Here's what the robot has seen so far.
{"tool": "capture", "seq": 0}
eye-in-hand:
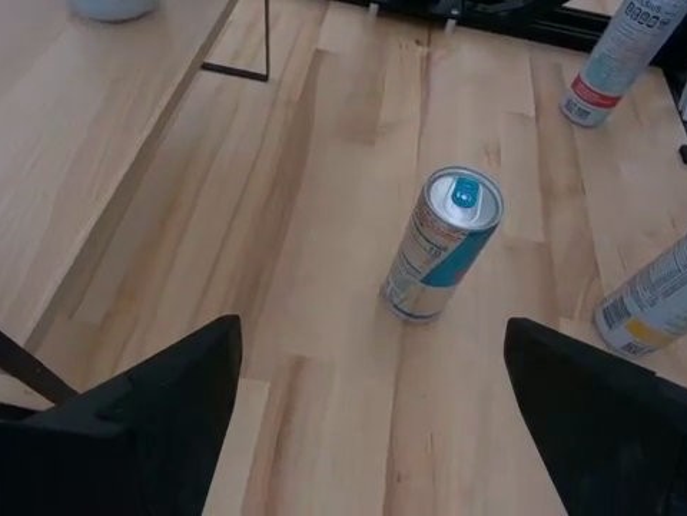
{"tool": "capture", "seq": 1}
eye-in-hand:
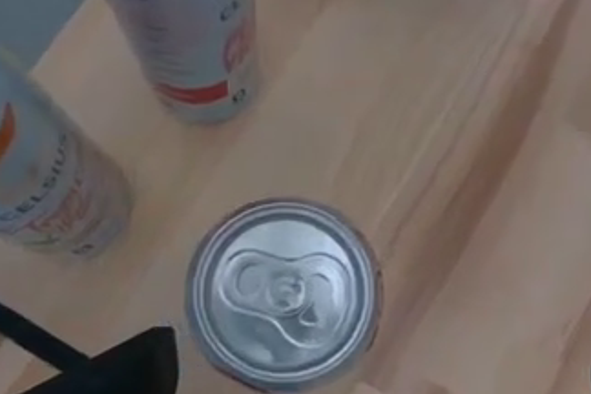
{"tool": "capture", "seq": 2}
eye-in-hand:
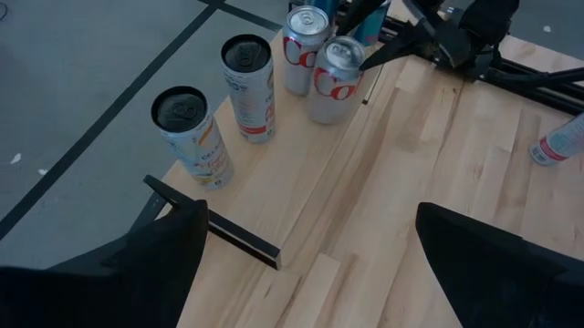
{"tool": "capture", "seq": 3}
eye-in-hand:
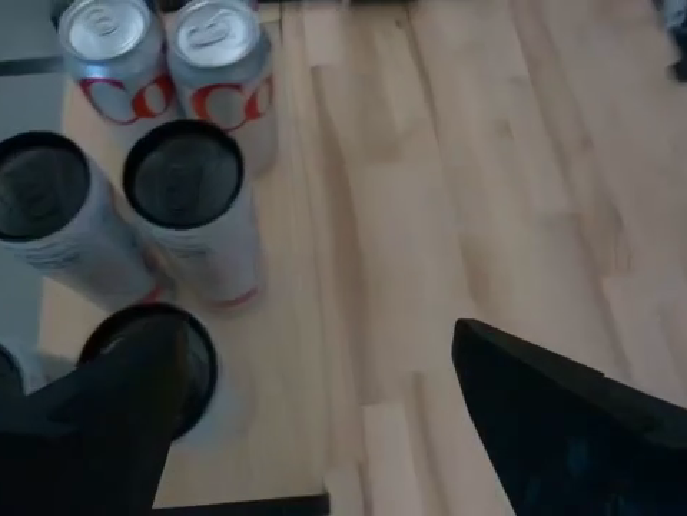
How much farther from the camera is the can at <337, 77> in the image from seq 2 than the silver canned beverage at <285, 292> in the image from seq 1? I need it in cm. 19.4 cm
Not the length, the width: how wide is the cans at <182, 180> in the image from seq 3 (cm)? 4.9 cm
